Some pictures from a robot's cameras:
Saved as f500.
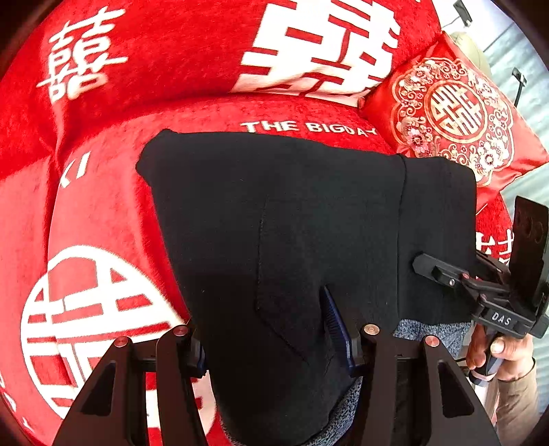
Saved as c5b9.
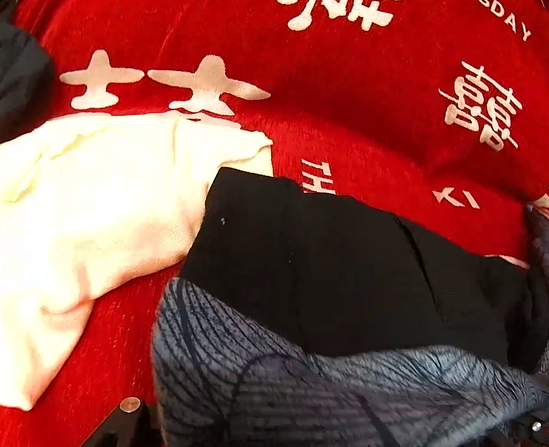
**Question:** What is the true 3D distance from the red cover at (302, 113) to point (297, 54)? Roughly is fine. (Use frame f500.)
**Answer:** 12 cm.

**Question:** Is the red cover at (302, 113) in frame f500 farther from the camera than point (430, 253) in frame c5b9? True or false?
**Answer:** True.

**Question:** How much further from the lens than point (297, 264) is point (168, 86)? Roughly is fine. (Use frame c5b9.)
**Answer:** 21 cm.

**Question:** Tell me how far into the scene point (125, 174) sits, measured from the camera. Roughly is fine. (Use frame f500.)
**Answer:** 21 cm.

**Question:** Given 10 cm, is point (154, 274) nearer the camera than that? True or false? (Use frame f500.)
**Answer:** False.

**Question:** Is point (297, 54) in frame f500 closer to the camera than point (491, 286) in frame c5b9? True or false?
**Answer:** False.

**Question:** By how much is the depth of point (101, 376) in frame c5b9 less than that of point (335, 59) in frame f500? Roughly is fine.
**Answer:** 18 cm.

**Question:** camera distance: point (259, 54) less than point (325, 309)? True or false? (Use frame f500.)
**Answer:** False.

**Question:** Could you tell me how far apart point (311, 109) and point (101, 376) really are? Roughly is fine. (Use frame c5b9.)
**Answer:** 40 cm.

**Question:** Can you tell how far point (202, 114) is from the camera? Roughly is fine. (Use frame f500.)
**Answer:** 28 cm.

